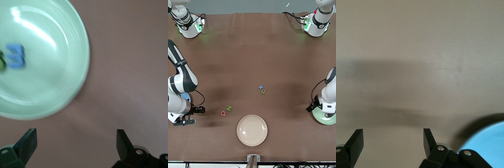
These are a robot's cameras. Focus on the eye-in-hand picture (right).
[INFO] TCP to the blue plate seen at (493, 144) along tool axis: 39 mm
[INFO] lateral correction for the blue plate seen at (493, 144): Right
